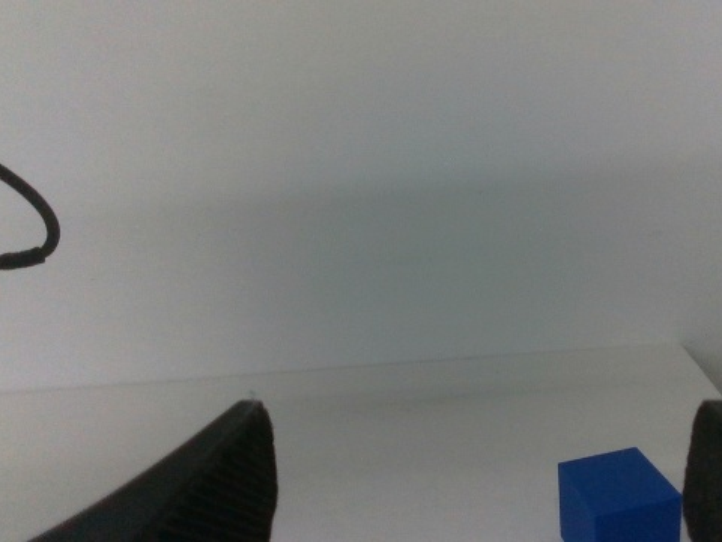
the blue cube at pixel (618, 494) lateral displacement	0.080 m to the right.
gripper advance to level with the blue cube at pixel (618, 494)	0.183 m.
